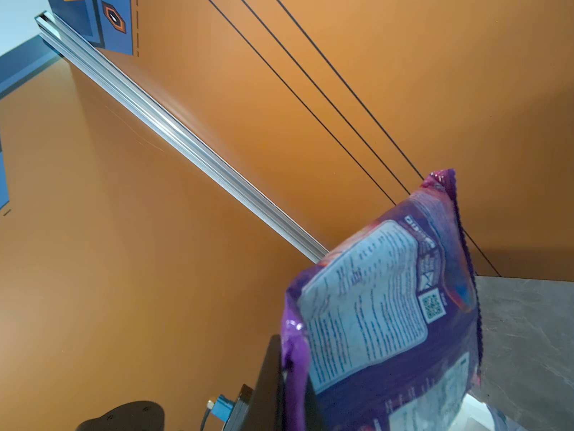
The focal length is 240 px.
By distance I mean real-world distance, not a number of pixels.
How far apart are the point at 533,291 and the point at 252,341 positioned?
0.583 m

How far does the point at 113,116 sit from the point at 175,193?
0.209 meters

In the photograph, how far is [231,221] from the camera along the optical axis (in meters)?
0.653

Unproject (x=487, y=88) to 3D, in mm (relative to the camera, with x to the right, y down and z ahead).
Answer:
(198, -117, 238)

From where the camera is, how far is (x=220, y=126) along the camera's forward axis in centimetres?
51.2

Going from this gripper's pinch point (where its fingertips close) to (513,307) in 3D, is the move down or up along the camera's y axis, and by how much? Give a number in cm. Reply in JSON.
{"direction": "down", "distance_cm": 9.7}

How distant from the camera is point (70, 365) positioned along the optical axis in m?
0.458

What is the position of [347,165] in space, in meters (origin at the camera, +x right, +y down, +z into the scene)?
(0.105, -0.082, 0.418)

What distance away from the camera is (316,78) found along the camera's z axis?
31.9cm

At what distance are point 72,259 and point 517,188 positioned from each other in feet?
2.451

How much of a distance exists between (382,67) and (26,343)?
70.3cm

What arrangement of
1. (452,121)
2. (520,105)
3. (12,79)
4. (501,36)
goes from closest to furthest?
(501,36) < (520,105) < (452,121) < (12,79)

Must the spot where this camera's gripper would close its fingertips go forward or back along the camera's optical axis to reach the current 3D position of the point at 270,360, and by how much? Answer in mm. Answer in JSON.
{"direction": "back", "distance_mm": 17}

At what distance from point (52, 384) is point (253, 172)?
54.5 cm

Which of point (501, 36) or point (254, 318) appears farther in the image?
point (254, 318)

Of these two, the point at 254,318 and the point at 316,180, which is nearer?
the point at 316,180

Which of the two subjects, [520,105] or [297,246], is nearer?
[520,105]

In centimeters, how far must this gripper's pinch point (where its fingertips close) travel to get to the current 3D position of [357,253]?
4.6

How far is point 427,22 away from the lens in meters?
0.221

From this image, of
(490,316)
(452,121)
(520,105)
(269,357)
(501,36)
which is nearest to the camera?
(269,357)

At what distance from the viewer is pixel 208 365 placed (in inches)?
22.79

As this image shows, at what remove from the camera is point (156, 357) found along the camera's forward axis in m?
0.529

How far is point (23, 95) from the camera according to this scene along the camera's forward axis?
1.541 feet

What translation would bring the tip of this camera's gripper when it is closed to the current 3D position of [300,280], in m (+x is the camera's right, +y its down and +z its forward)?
(0.006, -0.024, 0.002)

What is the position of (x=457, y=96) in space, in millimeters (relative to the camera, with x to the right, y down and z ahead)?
(181, -118, 256)

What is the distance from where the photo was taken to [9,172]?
44.6 centimetres

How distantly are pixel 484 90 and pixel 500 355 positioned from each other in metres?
0.386
